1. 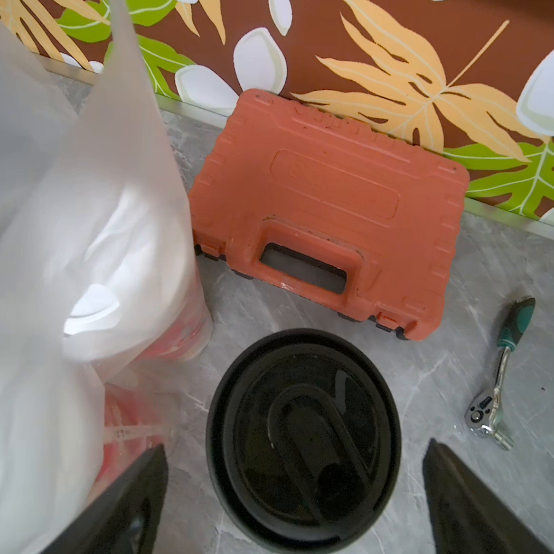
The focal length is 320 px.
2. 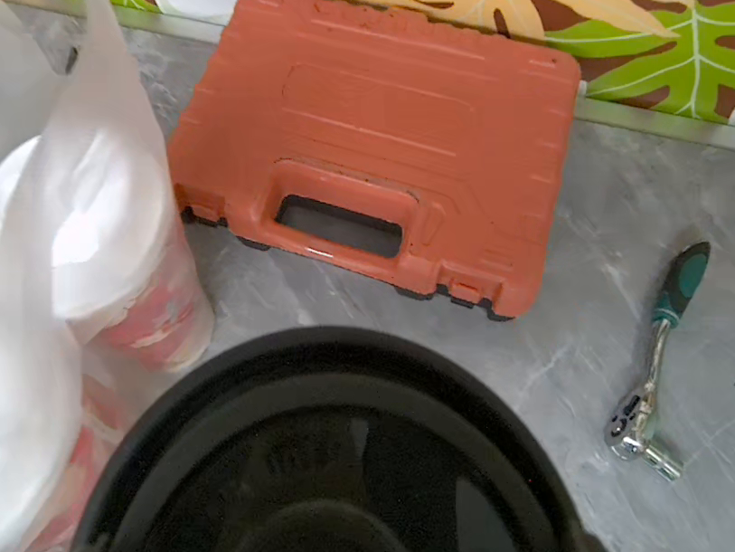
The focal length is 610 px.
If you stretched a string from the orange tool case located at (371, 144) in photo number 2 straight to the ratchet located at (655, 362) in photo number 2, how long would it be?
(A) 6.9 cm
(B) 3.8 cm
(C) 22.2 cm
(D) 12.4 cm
(C) 22.2 cm

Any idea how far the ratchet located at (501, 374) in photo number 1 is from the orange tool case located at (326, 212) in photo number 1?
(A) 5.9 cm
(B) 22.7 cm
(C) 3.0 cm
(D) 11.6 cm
(B) 22.7 cm

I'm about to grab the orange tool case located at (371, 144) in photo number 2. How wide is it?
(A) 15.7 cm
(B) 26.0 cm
(B) 26.0 cm

